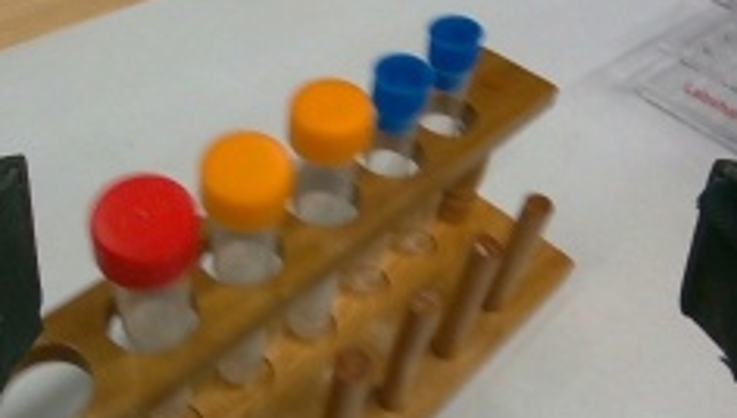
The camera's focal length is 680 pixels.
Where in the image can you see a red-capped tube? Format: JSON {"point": [148, 238]}
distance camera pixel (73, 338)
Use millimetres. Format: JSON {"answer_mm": 155}
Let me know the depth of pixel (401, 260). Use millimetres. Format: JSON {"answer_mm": 277}
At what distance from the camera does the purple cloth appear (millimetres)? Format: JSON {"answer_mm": null}
